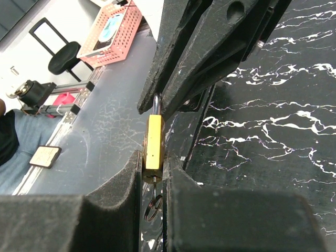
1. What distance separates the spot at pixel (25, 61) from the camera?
around 188.9 centimeters
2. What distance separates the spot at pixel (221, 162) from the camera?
around 40.8 centimeters
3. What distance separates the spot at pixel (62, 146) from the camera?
around 74.0 centimeters
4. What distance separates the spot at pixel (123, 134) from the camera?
around 60.4 centimeters
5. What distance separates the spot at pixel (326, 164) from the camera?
around 32.1 centimeters
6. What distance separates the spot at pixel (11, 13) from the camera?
around 187.0 centimeters
